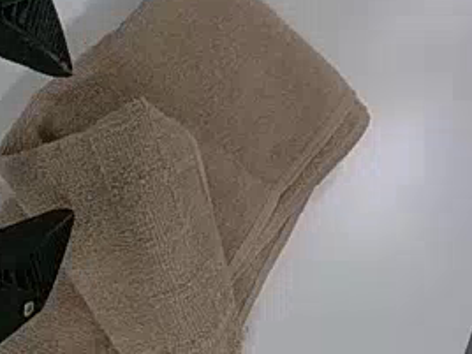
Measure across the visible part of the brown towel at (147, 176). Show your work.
True span ~ 18.6 cm
Opposite edges: (28, 106), (277, 252)
Span in the image = sqrt((277 - 28)**2 + (252 - 106)**2) = 289 px
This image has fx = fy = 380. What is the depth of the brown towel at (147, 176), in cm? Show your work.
Distance from the camera = focal length * true span / span in the image = 380 * 18.6 / 289 = 24.5 cm
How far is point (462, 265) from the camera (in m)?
0.348
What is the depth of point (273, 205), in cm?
26.0
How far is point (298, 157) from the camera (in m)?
0.266
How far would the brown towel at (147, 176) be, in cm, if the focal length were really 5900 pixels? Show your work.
Distance from the camera = focal length * true span / span in the image = 5900 * 18.6 / 289 = 379.7 cm
